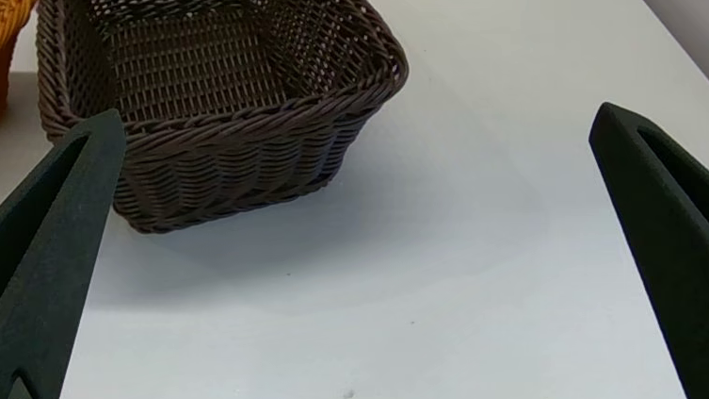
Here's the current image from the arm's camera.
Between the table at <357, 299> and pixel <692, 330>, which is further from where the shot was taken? The table at <357, 299> sits farther back.
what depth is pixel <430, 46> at The depth is 0.525 m.
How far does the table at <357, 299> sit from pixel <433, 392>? It comes to 0.062 m.
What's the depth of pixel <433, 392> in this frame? Roughly 0.295 m.
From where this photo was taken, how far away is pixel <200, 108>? It's 0.435 m away.
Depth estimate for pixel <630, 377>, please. Approximately 0.309 m.
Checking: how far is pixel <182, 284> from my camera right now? 0.329 m from the camera.
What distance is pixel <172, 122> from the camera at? Roughly 0.294 m from the viewpoint.
